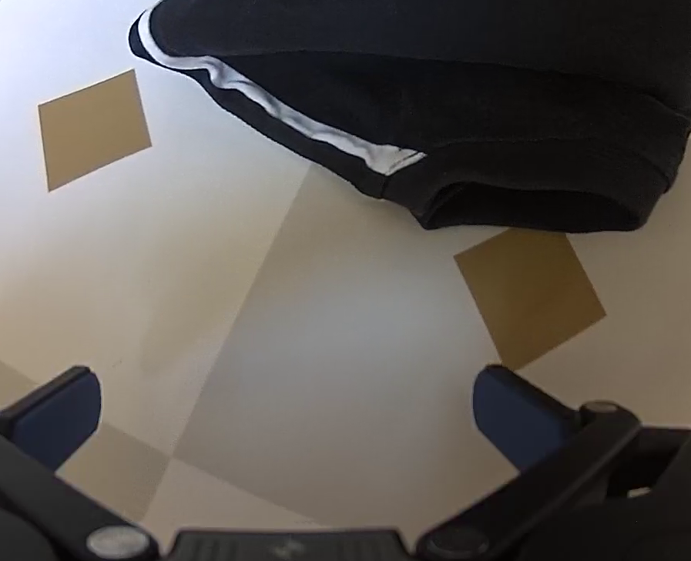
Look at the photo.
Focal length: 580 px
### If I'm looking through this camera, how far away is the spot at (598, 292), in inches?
About 8 inches.

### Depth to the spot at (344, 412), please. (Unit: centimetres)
About 18 centimetres.

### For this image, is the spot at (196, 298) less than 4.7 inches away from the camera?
No.

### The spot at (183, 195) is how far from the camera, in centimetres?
About 21 centimetres.

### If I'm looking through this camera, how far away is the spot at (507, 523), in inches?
About 3 inches.

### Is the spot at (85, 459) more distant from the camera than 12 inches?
No.

